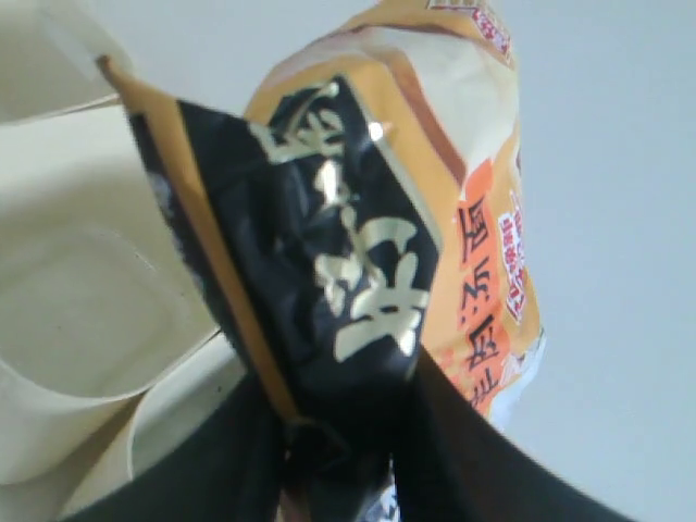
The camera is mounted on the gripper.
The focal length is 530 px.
What's the camera depth reading for the point at [450, 420]?
A: 8.4 centimeters
B: 41.5 centimeters
C: 14.4 centimeters
D: 24.4 centimeters
A
I want to know how far the point at [295, 464] is from the camera.
A: 3.5 centimeters
B: 5.6 centimeters
C: 2.2 centimeters
D: 9.1 centimeters
D
What is the distance between the camera and the point at [56, 302]?
A: 43.5 centimeters
B: 29.3 centimeters
C: 64.6 centimeters
A
